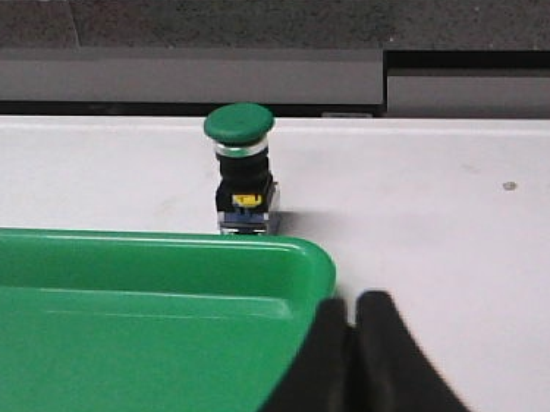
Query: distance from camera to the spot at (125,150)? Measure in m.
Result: 0.539
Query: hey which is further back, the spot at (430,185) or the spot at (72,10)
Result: spot at (72,10)
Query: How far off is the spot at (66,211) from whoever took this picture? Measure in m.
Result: 0.478
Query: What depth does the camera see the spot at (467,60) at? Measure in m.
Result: 0.522
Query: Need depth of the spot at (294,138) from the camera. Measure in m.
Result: 0.530
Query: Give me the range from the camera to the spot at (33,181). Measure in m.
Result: 0.515
